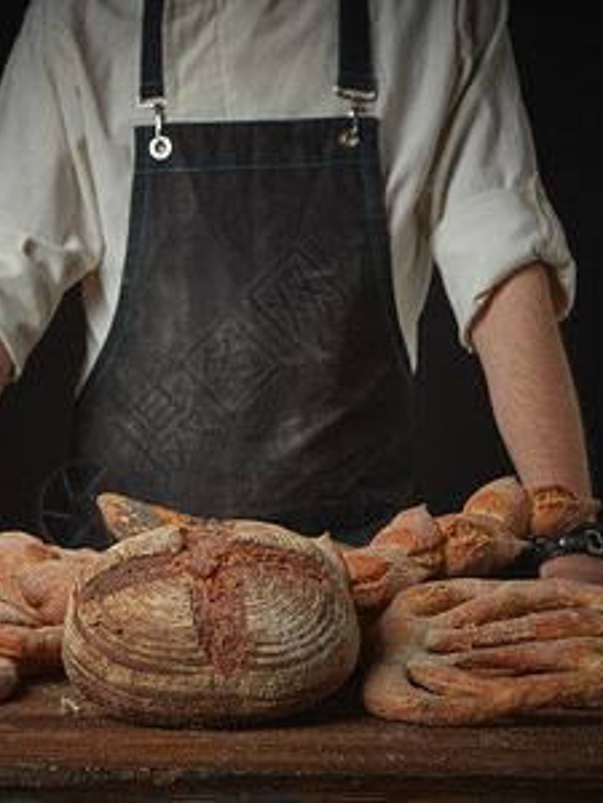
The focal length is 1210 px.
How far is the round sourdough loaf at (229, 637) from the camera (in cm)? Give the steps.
Opposite edges: (63, 626), (360, 626)
True size ≈ 21.0 cm
Size in pixels = 360 - 63 = 297 px
Depth = focal length × true size / size in pixels = 1210 × 21.0 / 297 = 85.6 cm
